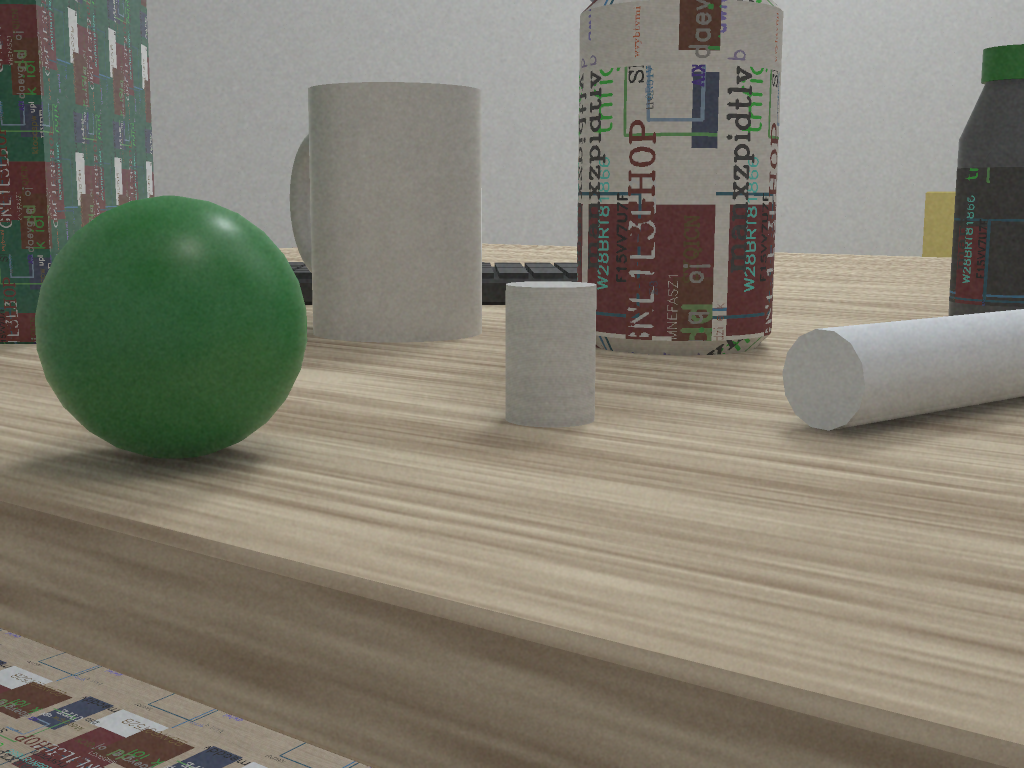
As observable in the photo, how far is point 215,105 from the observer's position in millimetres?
3797

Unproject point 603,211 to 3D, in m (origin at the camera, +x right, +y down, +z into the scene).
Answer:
(0.034, -0.064, 0.437)

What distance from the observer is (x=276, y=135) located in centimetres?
375.7

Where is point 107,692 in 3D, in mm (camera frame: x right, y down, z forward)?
(-828, 631, 2428)

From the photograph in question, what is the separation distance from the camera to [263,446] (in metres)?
0.273

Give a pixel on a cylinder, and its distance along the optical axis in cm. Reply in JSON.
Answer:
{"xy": [550, 353], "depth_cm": 29.4}

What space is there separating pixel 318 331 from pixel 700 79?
18.5 centimetres

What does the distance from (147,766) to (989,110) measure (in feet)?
6.575

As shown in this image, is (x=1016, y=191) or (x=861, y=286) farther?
(x=861, y=286)

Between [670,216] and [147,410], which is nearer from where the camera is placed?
[147,410]

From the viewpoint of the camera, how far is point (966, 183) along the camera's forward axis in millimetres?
480

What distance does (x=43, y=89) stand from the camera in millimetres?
452

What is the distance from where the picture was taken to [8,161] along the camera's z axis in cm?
45.3

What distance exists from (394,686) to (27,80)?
358mm

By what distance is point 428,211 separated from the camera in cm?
46.9

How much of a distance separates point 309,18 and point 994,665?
3775 millimetres

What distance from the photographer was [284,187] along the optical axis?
12.388 ft

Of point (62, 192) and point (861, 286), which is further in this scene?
point (861, 286)
